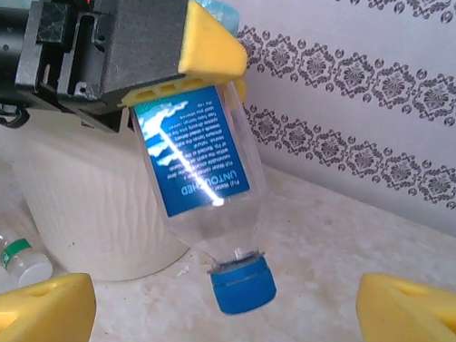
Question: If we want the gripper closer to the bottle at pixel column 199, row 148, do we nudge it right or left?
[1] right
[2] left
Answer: [2] left

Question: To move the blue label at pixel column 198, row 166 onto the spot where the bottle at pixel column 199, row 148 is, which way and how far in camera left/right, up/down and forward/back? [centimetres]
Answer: 0.1cm to the right, 0.8cm up, 0.1cm forward.

